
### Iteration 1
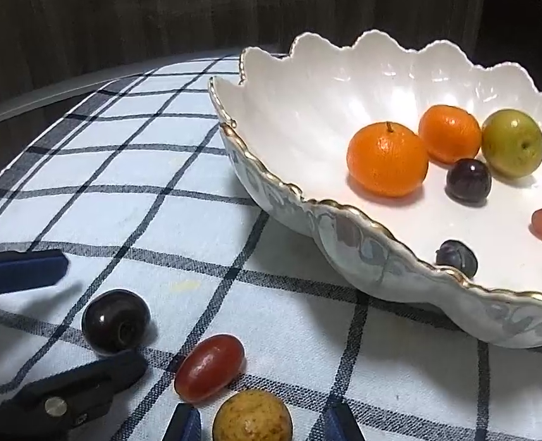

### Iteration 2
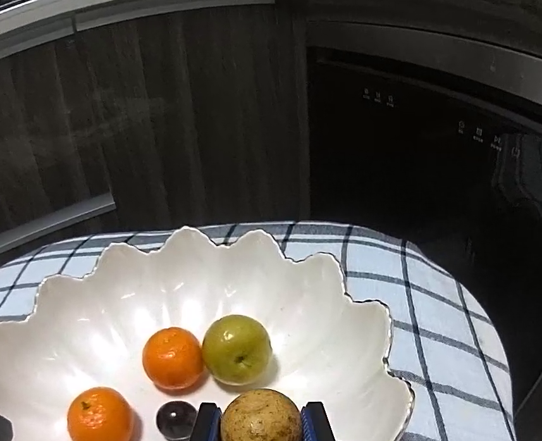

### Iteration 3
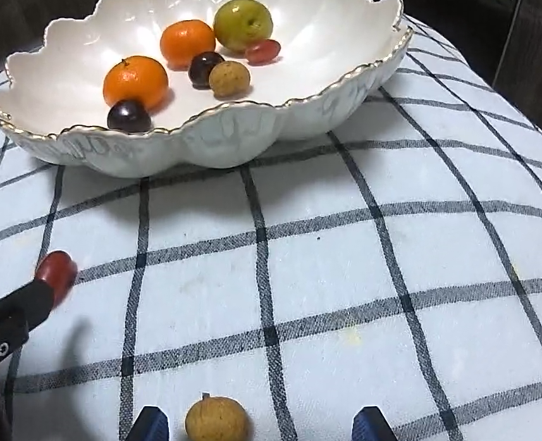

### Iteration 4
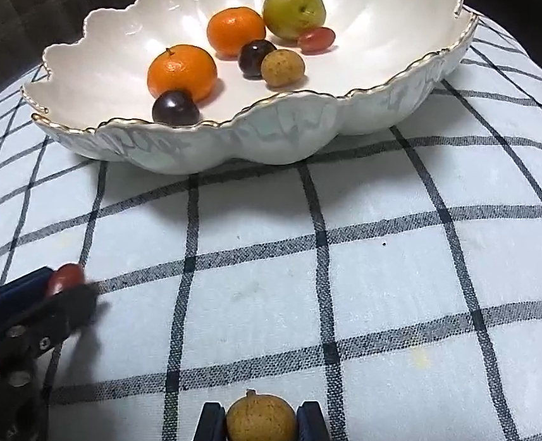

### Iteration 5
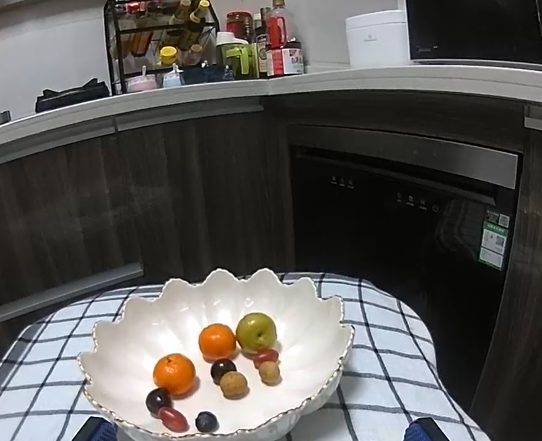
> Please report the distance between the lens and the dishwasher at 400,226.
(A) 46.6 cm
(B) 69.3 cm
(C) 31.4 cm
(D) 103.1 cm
(B) 69.3 cm
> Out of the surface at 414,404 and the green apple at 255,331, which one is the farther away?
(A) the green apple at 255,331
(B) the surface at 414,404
(A) the green apple at 255,331
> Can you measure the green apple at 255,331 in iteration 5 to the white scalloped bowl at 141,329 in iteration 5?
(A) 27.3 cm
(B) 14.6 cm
(B) 14.6 cm
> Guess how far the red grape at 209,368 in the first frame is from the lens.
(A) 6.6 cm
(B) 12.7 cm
(B) 12.7 cm
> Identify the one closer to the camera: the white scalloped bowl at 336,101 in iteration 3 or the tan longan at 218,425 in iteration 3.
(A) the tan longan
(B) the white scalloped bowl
(A) the tan longan
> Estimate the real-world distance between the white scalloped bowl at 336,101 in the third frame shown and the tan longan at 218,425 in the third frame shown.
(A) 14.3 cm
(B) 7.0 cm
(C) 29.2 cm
(A) 14.3 cm
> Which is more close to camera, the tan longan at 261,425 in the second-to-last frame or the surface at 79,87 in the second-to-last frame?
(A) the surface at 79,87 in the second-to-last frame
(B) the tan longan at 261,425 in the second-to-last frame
(B) the tan longan at 261,425 in the second-to-last frame
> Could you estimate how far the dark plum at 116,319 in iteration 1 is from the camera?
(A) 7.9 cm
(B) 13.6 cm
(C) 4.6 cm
(B) 13.6 cm
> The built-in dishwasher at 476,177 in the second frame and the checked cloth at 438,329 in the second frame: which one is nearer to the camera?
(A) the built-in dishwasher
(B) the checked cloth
(B) the checked cloth
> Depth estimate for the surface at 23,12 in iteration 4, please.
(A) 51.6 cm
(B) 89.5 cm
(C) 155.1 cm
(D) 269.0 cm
(A) 51.6 cm
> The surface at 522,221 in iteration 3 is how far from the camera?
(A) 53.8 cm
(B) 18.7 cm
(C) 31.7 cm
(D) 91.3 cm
(B) 18.7 cm
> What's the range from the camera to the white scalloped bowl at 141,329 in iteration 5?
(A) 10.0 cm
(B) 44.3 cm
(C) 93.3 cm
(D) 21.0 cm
(B) 44.3 cm
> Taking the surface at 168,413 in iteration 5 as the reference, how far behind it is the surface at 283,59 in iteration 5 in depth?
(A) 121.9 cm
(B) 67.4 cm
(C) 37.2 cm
(B) 67.4 cm
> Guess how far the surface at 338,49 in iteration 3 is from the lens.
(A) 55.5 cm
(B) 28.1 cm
(B) 28.1 cm
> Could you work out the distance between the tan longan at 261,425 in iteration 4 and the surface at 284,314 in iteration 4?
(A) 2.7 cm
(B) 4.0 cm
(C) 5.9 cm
(C) 5.9 cm
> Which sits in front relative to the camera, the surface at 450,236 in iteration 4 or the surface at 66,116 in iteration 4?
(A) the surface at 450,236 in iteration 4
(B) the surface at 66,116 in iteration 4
(A) the surface at 450,236 in iteration 4
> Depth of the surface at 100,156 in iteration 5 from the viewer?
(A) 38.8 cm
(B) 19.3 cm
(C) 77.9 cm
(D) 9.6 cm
(C) 77.9 cm
